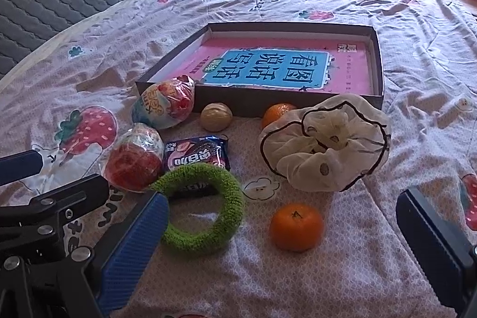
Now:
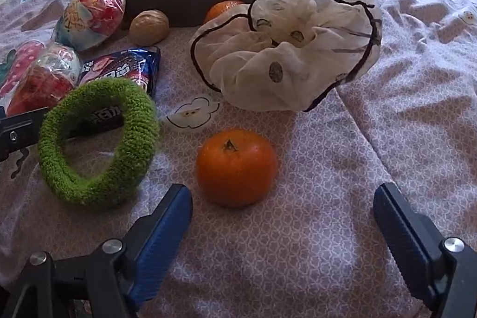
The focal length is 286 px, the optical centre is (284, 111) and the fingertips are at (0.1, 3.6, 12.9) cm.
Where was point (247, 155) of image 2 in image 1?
[307, 220]
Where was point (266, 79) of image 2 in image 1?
[318, 173]
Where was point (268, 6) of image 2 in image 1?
[315, 116]
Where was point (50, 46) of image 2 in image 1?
[134, 124]
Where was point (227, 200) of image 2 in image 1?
[293, 248]
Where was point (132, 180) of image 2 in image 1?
[230, 235]
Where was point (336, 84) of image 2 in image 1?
[361, 176]
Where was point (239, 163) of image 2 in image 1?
[302, 225]
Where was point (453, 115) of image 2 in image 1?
[439, 190]
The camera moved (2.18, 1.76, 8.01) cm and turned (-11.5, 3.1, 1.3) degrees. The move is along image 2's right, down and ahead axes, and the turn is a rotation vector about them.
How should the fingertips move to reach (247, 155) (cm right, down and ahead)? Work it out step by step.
In image 1: (307, 220)
Lens distortion: small
With the camera's turn undone = (307, 220) rotated by (11.5, -3.1, -1.3) degrees = (292, 158)
Disparity in x = 292 - 247 = 45 px
Pixels from centre = 292 - 284 = 8 px
Depth = (focal length * move right - pixels from centre * move ahead) / disparity = (286 * 2.18 - 8 * 8.01) / 45 = (623.48 - 64.08) / 45 = 559.4 / 45 = 12.4 cm
Right of the camera = (x - centre x) * depth / focal length = (247 - 284) * 12.4 / 286 = -1.6 cm
Down from the camera = (y - centre y) * depth / focal length = (155 - 111) * 12.4 / 286 = 1.9 cm
From the fingertips = (right, down, depth) - fingertips = (-1.6, 1.9, 12.4) - (0.1, 3.6, 12.9) = (-1.7, -1.7, -0.5) cm
Would closing now pinch that exact spot? maybe
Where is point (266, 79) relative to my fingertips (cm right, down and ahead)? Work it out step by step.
In image 1: (318, 173)
Lens distortion: small
With the camera's turn undone = (318, 173) rotated by (11.5, -3.1, -1.3) degrees = (302, 114)
Disparity in x = 302 - 266 = 36 px
Pixels from centre = 302 - 284 = 18 px
Depth = (focal length * move right - pixels from centre * move ahead) / disparity = (286 * 2.18 - 18 * 8.01) / 36 = (623.48 - 144.18) / 36 = 479.3 / 36 = 13.3 cm
Right of the camera = (x - centre x) * depth / focal length = (266 - 284) * 13.3 / 286 = -0.8 cm
Down from the camera = (y - centre y) * depth / focal length = (79 - 111) * 13.3 / 286 = -1.5 cm
From the fingertips = (right, down, depth) - fingertips = (-0.8, -1.5, 13.3) - (0.1, 3.6, 12.9) = (-0.9, -5.1, 0.4) cm
Would closing now pinch that exact spot? no
